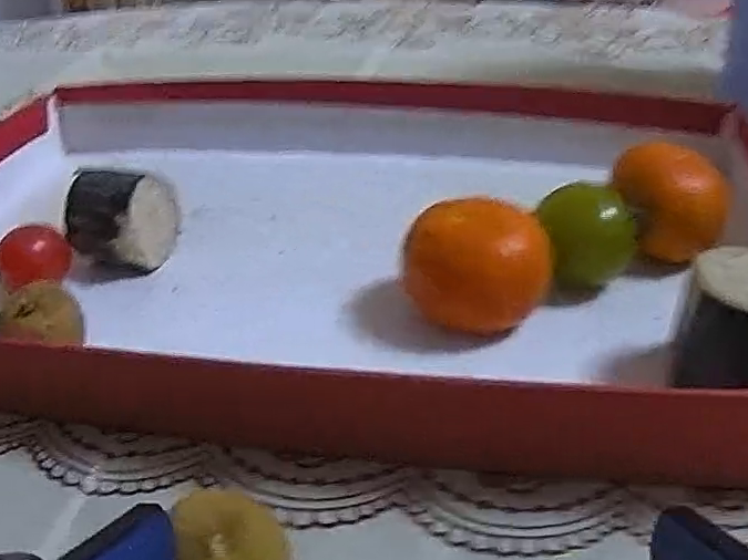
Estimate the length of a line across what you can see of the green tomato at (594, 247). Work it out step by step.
Physical span: about 3.3 cm
Endpoints: (576, 183), (605, 284)
Span in pixels = sqrt((605 - 576)^2 + (284 - 183)^2) = 105 px
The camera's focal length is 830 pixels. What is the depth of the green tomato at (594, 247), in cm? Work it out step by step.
Depth = focal length * physical span / span in pixels = 830 * 3.3 / 105 = 26.1 cm
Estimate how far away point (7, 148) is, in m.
0.339
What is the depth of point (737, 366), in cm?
20.7
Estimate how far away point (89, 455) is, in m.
0.210
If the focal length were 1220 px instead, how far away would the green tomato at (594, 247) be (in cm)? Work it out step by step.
Depth = focal length * physical span / span in pixels = 1220 * 3.3 / 105 = 38.3 cm
